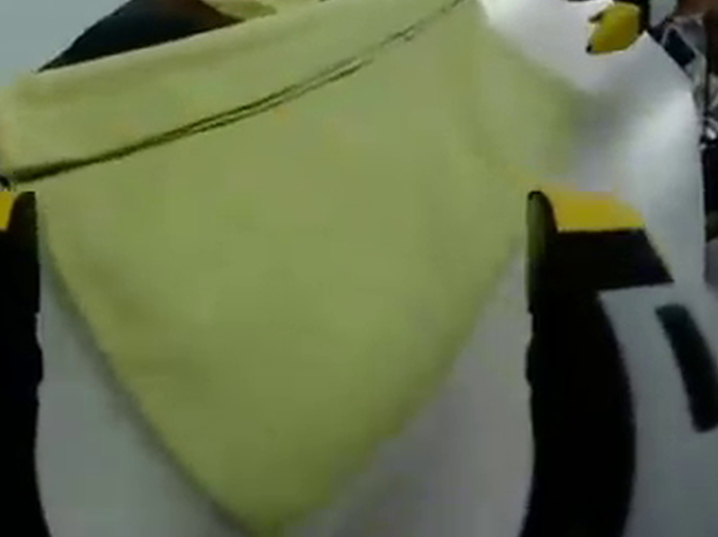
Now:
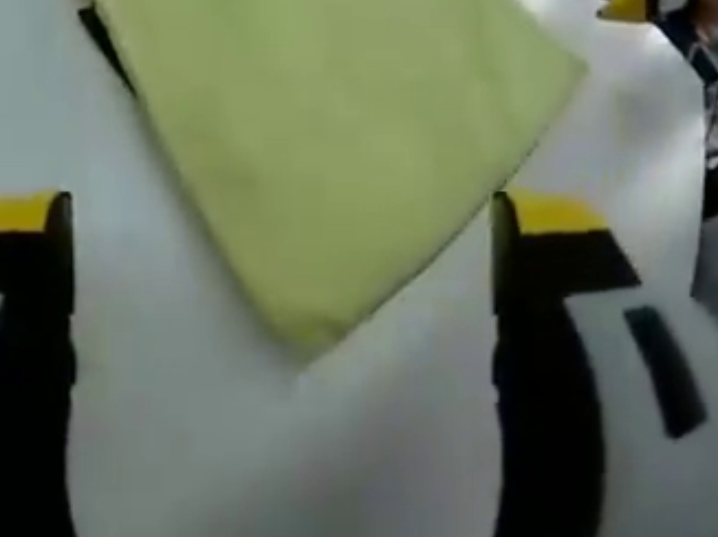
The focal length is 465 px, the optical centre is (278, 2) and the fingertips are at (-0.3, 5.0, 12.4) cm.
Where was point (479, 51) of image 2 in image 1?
[460, 75]
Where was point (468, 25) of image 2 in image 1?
[448, 50]
